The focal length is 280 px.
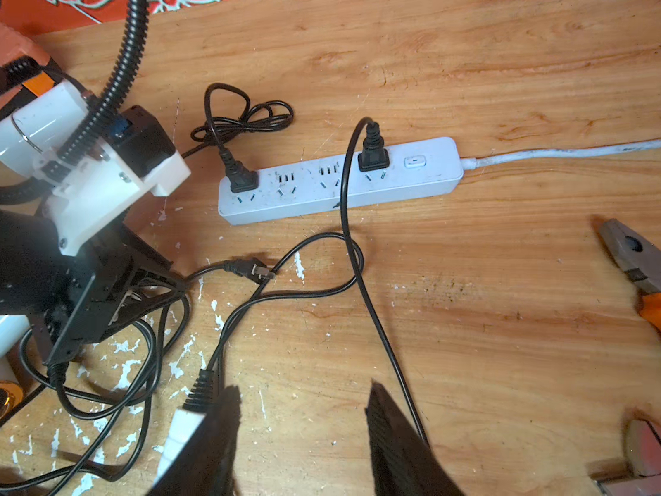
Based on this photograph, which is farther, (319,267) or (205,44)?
(205,44)

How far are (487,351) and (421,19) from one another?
373mm

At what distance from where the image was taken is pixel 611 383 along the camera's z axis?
21.6cm

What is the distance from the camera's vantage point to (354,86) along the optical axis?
1.109 ft

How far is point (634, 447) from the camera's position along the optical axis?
7.80 inches

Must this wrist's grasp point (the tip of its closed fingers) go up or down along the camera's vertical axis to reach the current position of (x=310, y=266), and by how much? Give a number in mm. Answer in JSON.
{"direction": "up", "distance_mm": 33}

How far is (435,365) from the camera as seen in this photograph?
0.231 meters

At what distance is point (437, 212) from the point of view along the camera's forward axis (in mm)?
275

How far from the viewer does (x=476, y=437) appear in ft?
0.698

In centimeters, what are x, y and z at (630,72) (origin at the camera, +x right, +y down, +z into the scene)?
(29.8, -16.5, 30.6)

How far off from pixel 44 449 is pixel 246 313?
0.708ft

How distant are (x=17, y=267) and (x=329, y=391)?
223mm

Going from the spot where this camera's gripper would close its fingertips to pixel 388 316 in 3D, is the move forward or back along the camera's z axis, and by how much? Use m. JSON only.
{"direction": "forward", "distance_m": 0.151}

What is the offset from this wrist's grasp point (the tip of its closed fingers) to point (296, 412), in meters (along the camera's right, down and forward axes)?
(-0.020, 0.076, 0.131)

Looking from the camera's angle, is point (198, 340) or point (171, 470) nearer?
point (171, 470)

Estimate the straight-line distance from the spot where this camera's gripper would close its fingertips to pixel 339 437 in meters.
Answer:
0.152

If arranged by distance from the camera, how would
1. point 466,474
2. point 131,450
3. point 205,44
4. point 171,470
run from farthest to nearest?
point 205,44 > point 131,450 > point 466,474 > point 171,470

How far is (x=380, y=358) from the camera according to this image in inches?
9.28

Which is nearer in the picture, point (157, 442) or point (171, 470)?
point (171, 470)

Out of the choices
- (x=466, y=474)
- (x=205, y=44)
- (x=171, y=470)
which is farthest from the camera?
(x=205, y=44)

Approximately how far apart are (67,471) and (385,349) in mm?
285

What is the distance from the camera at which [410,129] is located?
12.19 inches

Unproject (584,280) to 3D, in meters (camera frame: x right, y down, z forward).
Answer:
(0.200, 0.024, 0.242)

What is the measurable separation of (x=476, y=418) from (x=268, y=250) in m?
0.213

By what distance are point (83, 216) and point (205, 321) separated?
13.2 cm

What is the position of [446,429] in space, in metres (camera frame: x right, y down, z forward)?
(0.084, 0.124, 0.216)

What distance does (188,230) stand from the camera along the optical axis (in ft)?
0.966
